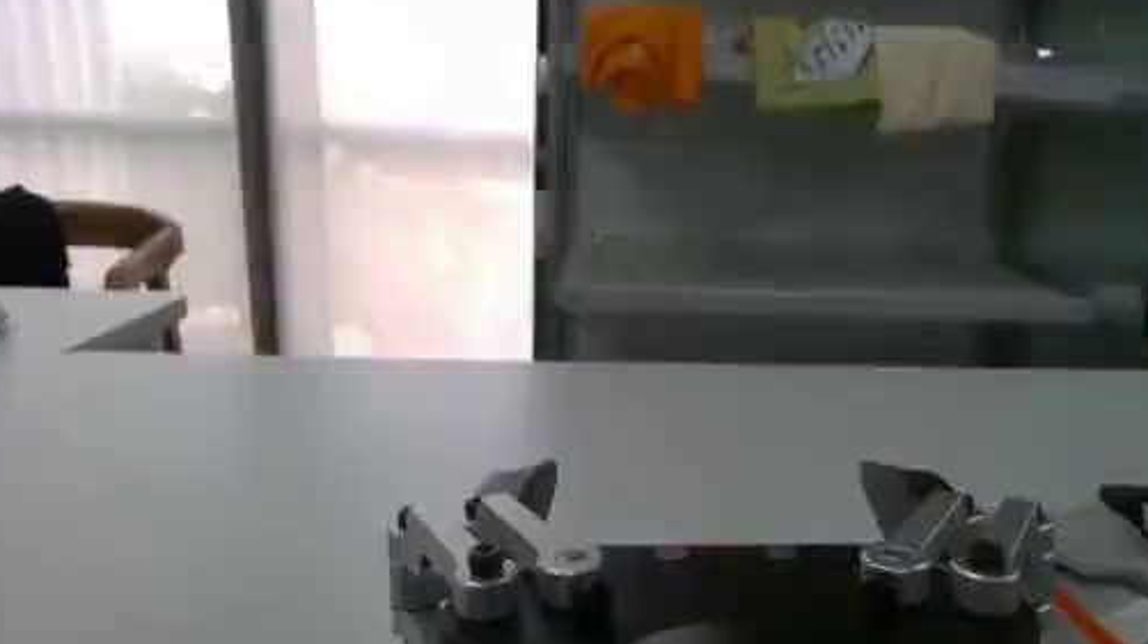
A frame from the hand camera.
Q: I'm about to grab the cloth at <936, 60>. How wide is it (centimeters)?
A: 18.9 cm.
Q: I'm about to grab the fabric at <642, 40>. How wide is it (centimeters)?
A: 17.7 cm.
